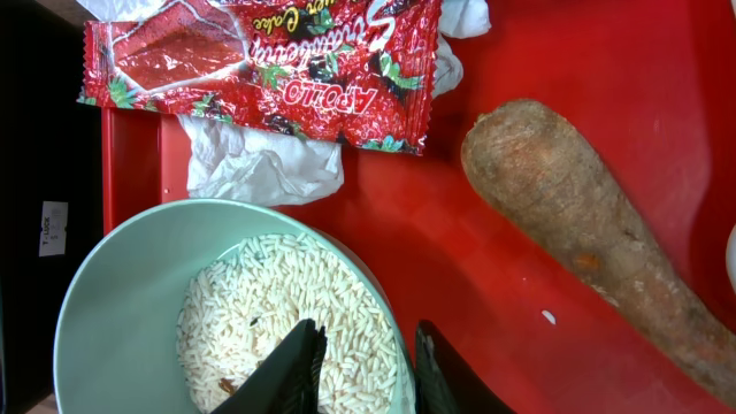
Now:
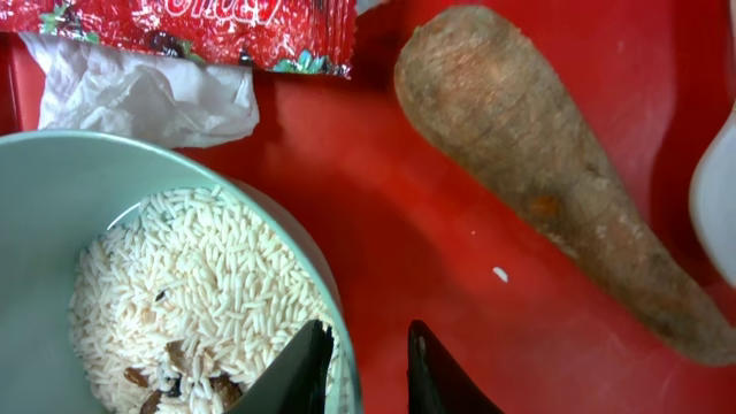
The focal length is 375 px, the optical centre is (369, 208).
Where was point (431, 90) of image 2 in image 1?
[493, 167]
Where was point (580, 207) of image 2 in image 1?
[619, 264]
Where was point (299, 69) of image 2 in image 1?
[383, 148]
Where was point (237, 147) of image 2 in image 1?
[322, 203]
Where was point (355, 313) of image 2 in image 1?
hidden
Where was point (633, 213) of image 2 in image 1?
[668, 271]
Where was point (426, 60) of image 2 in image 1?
[489, 145]
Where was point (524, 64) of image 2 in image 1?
[569, 150]
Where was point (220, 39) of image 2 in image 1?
[323, 123]
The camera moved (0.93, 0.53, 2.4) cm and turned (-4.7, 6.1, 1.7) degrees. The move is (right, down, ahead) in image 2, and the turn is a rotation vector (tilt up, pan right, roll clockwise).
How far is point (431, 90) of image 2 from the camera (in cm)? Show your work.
Same point in image 1: (493, 167)
Lens distortion: small
With the camera's turn undone = (493, 167) rotated by (4.7, -6.1, -1.7) degrees = (450, 134)
Parallax in y = 134 - 90 = 44 px
Pixels from centre = 134 - 208 = -74 px
Depth = (focal length * move down - pixels from centre * move ahead) / parallax = (375 * 0.53 - (-74) * 2.4) / 44 = (198.75 - (-177.6)) / 44 = 376.35 / 44 = 8.6 cm
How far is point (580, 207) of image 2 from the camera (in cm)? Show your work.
Same point in image 1: (619, 264)
Lens distortion: small
With the camera's turn undone = (619, 264) rotated by (4.7, -6.1, -1.7) degrees = (564, 224)
Parallax in y = 224 - 207 = 17 px
Pixels from centre = 224 - 208 = 16 px
Depth = (focal length * move down - pixels from centre * move ahead) / parallax = (375 * 0.53 - 16 * 2.4) / 17 = (198.75 - 38.4) / 17 = 160.35 / 17 = 9.4 cm
